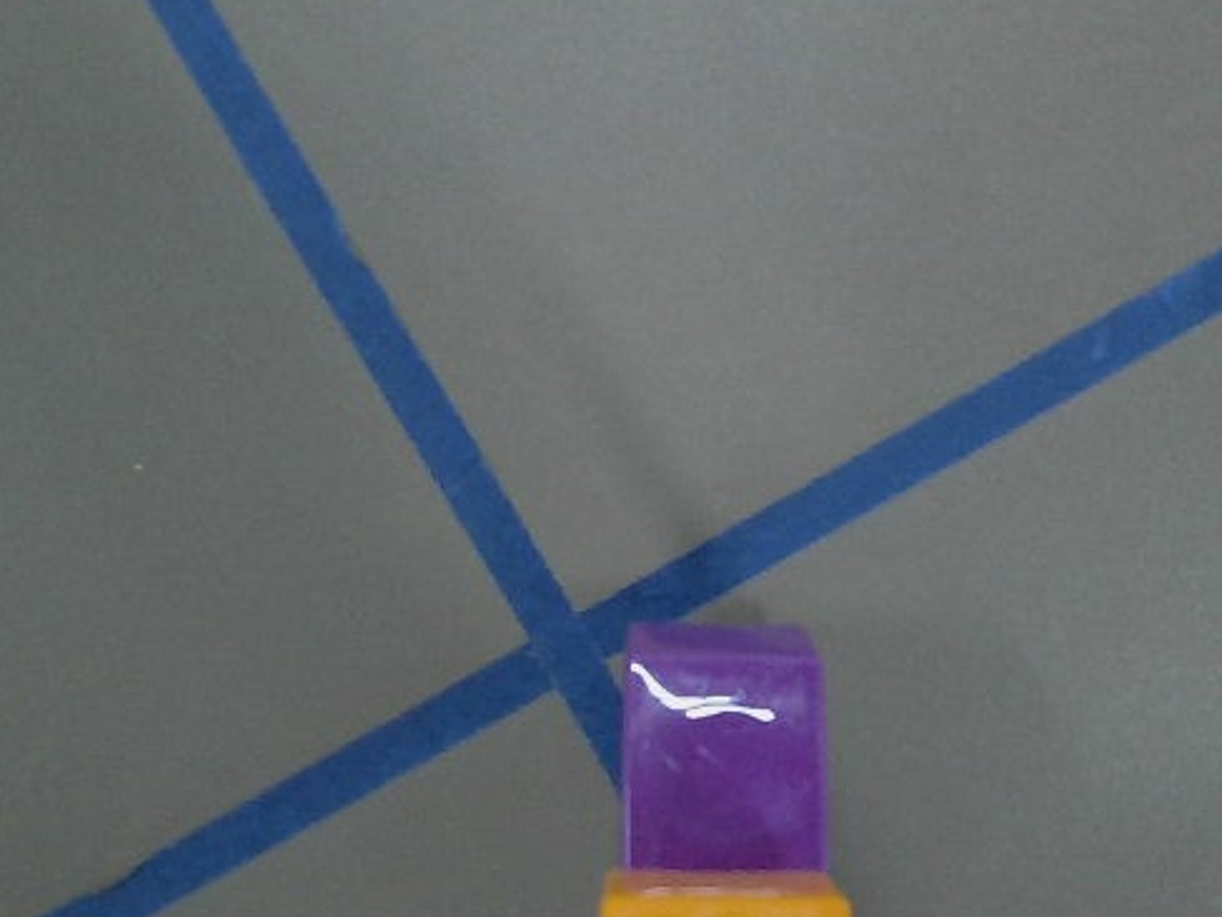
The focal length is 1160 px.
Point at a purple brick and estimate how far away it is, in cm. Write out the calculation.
Position in the image: (722, 742)
Opposite edges: (624, 746), (825, 746)
Size in pixels = 825 − 624 = 201 px
True size ≈ 3.1 cm
Depth = focal length × true size ÷ size in pixels = 1160 × 3.1 ÷ 201 = 17.9 cm
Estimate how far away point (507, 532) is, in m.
0.211
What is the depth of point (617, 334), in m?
0.209
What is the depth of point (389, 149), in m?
0.209
